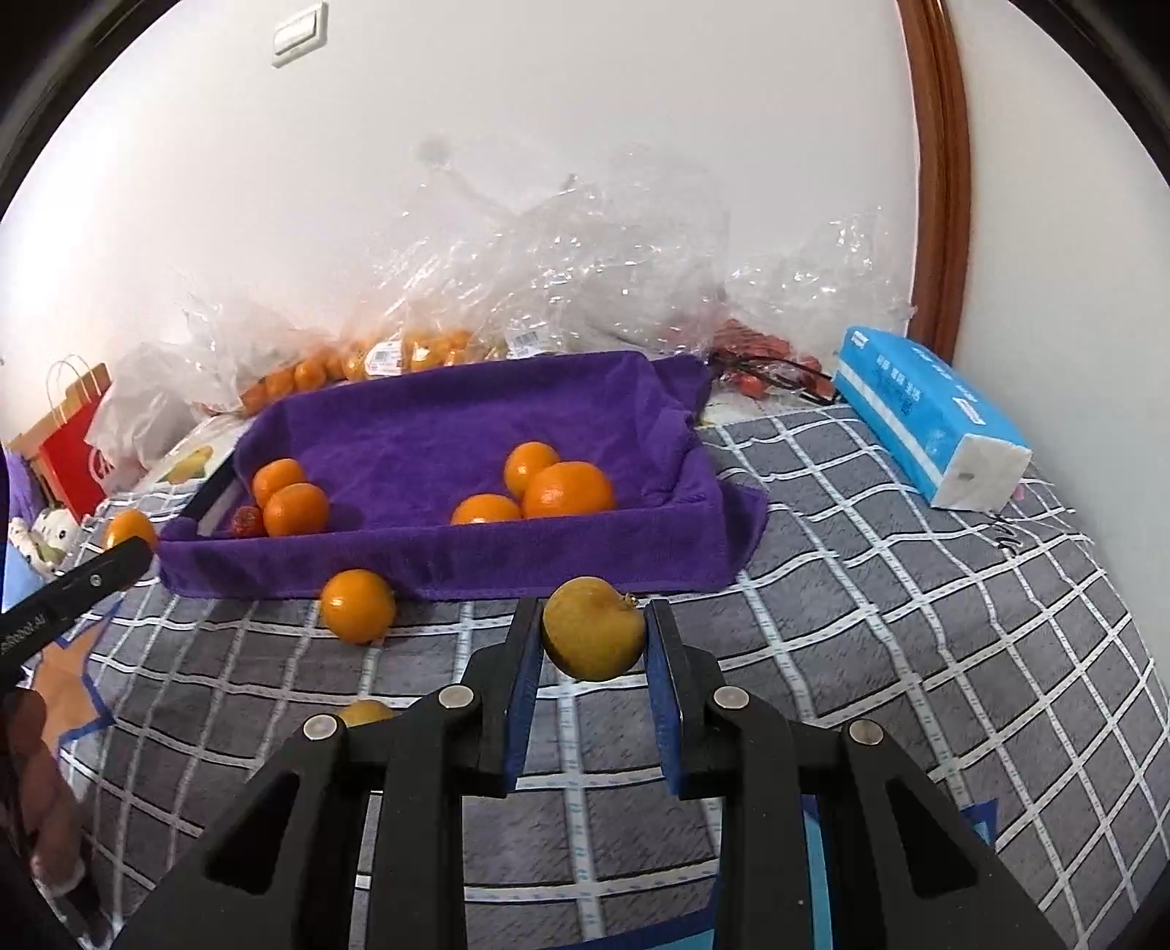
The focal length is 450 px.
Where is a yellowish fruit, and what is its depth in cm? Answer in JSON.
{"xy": [594, 628], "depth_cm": 10.5}
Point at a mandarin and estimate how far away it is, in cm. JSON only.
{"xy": [562, 489], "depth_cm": 19.7}
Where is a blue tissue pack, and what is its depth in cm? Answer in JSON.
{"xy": [956, 446], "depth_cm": 18.8}
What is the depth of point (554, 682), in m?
0.16
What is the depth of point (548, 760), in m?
0.13
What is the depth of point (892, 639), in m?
0.14
